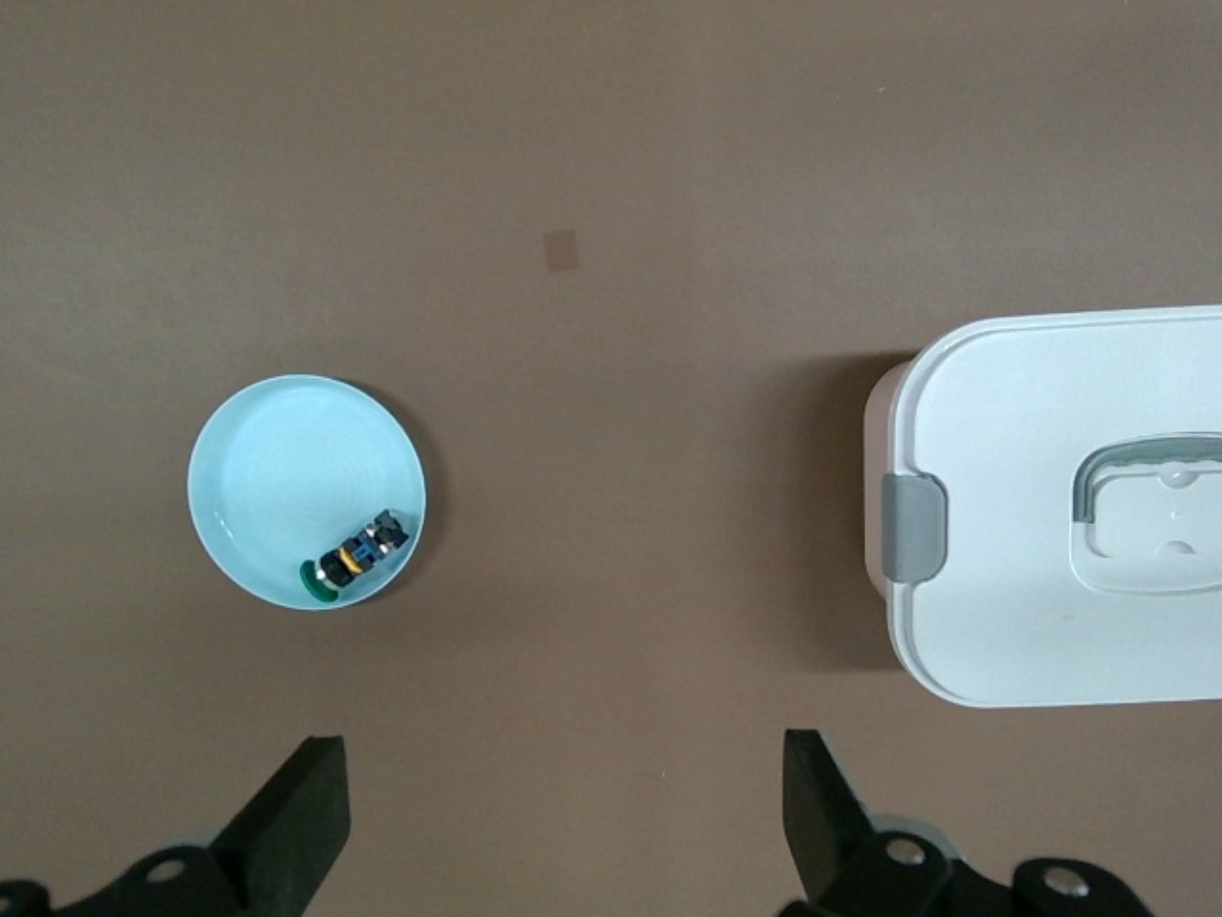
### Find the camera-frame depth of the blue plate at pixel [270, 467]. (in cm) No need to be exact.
58 centimeters, roughly.

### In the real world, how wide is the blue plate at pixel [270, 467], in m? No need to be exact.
Somewhere near 0.19 meters.

